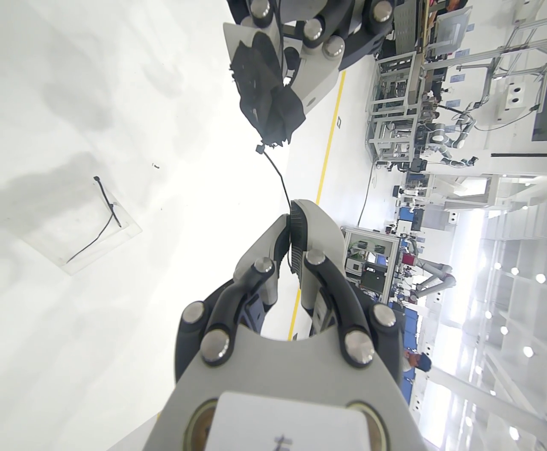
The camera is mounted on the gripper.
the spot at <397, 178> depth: 234 inches
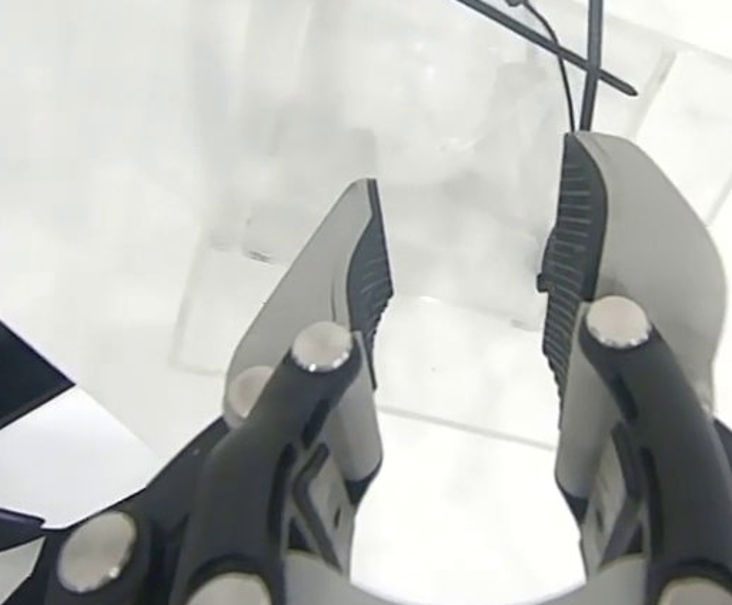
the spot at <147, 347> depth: 8 inches
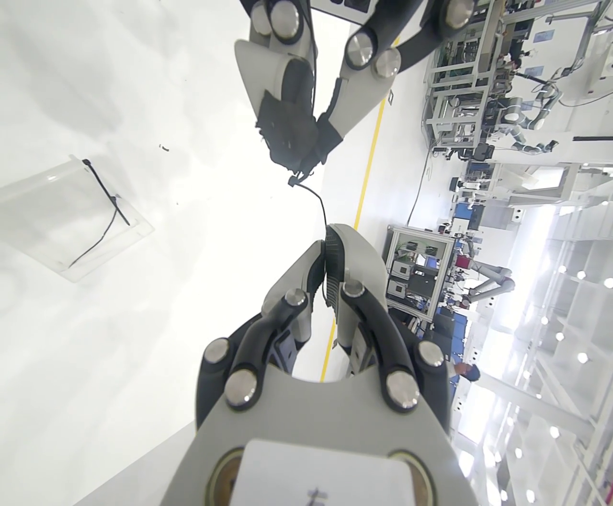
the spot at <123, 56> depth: 10 inches
